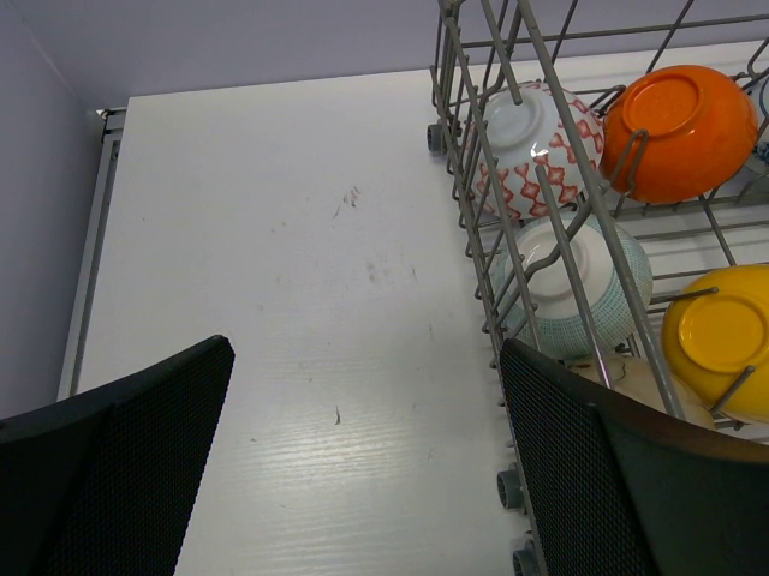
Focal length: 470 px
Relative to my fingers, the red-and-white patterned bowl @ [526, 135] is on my right.
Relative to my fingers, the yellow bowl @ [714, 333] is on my right.
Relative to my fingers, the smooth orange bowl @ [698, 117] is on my right.
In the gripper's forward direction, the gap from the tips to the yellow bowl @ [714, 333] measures 9 centimeters.
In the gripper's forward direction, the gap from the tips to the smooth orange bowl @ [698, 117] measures 24 centimeters.
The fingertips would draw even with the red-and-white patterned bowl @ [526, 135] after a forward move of 23 centimeters.
